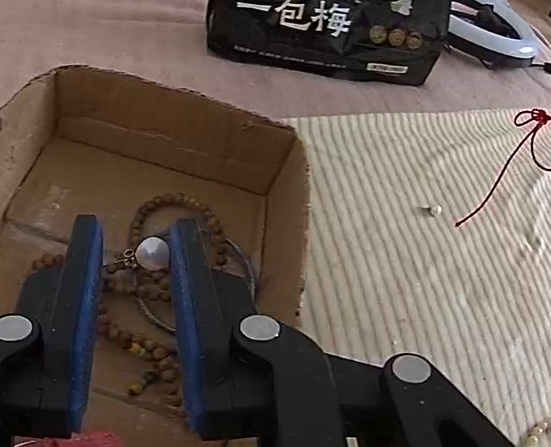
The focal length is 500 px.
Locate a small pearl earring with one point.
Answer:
(152, 251)

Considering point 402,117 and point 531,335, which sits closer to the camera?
point 531,335

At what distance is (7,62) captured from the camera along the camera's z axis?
35.6 centimetres

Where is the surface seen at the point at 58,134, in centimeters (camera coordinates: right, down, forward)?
(-14.5, -5.8, 30.9)

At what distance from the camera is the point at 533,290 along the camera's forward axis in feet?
1.181

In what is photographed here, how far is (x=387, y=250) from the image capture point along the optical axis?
34.5cm

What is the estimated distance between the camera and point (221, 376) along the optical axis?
0.260 ft

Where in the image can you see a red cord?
(544, 150)

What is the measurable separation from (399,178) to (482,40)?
278 mm

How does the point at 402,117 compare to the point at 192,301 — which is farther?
the point at 402,117

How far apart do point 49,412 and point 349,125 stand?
38.0 cm

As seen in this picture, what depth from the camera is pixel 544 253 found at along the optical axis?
0.388 metres

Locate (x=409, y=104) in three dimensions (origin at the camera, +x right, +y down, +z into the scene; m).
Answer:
(0.135, -0.108, 0.471)

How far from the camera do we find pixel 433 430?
0.069 metres

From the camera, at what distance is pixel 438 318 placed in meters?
0.321

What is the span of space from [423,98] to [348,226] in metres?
0.209

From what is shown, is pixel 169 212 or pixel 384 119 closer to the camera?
pixel 169 212

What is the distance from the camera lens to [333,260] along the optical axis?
32.8 cm

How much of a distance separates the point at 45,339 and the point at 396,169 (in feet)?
1.176

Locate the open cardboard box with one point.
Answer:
[131, 113]
